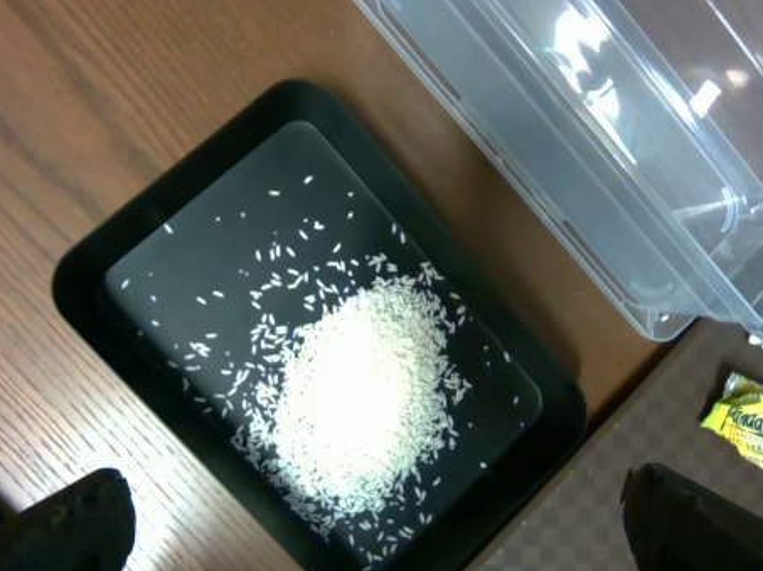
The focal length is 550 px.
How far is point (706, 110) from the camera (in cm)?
36.9
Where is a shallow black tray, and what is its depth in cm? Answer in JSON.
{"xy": [293, 138], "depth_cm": 33.7}
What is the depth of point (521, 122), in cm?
31.7
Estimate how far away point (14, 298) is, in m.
0.315
